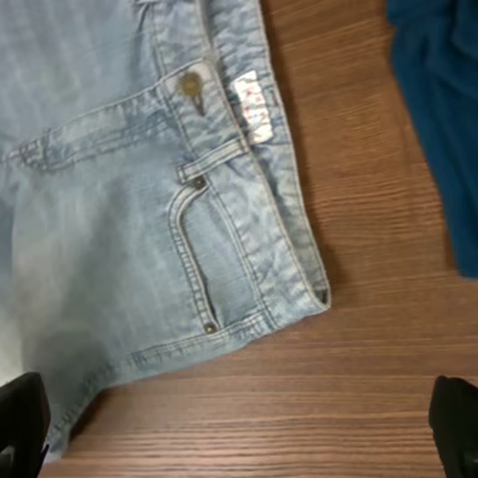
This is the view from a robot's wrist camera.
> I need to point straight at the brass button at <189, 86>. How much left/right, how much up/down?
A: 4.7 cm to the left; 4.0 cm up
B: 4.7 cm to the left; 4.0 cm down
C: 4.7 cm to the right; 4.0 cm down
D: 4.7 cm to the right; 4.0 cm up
A
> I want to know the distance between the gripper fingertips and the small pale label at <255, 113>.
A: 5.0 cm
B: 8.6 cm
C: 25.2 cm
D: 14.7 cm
C
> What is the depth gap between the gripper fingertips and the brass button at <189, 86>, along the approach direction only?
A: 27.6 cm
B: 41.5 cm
A
